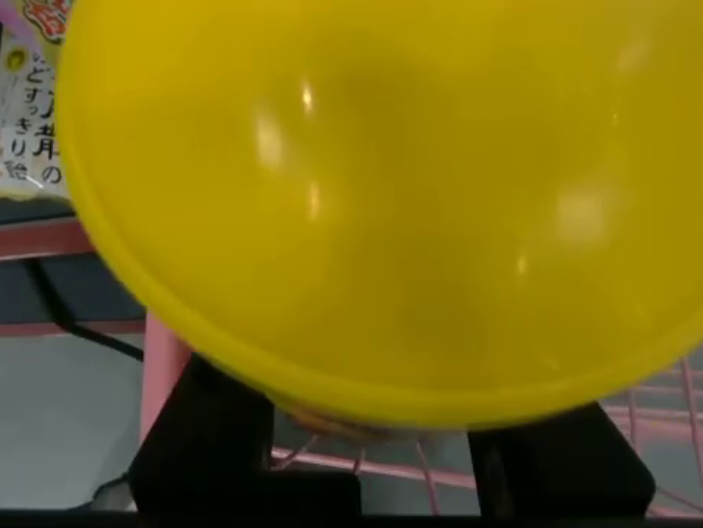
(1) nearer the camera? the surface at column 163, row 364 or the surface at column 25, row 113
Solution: The surface at column 163, row 364.
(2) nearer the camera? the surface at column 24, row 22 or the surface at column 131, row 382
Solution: The surface at column 24, row 22.
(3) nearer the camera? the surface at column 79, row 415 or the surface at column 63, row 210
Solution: The surface at column 63, row 210.
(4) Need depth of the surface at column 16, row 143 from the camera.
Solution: About 434 millimeters.
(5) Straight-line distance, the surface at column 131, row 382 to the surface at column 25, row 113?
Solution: About 611 millimeters.
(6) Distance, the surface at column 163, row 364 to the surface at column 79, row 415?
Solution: About 950 millimeters.
